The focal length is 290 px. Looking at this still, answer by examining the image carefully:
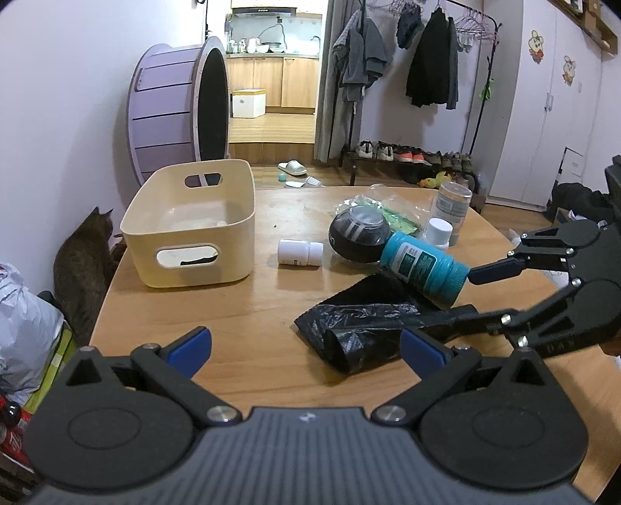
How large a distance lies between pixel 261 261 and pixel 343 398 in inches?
7.11

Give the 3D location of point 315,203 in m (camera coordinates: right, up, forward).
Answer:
(0.012, 0.090, 0.446)

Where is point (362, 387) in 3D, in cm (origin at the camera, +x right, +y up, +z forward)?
(4.2, -9.7, 20.5)

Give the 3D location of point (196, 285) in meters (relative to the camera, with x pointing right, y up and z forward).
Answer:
(-0.112, -0.024, 0.277)

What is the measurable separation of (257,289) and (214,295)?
44 millimetres

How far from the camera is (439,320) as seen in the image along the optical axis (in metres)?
0.227

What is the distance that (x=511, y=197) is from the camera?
1835 mm

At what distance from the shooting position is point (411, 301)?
0.271 metres

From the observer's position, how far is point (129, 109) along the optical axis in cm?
80.1

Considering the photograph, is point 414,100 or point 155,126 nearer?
point 155,126

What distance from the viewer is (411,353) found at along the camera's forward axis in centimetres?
12.0

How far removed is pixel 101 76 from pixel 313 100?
2.817 metres

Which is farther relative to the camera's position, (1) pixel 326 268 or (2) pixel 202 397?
(1) pixel 326 268

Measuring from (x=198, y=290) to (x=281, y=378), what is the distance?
12.9cm

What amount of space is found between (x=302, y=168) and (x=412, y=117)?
93.9cm

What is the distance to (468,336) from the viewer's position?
0.811 ft

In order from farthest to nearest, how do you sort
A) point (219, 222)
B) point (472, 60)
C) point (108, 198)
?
1. point (472, 60)
2. point (108, 198)
3. point (219, 222)

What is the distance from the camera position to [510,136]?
1.528 m

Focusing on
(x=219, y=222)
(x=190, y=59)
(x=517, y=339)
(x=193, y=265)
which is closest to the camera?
(x=517, y=339)

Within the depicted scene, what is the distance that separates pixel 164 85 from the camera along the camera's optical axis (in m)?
0.816

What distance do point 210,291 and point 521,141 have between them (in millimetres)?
2273

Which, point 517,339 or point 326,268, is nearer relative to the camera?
point 517,339

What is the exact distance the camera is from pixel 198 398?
0.217 ft
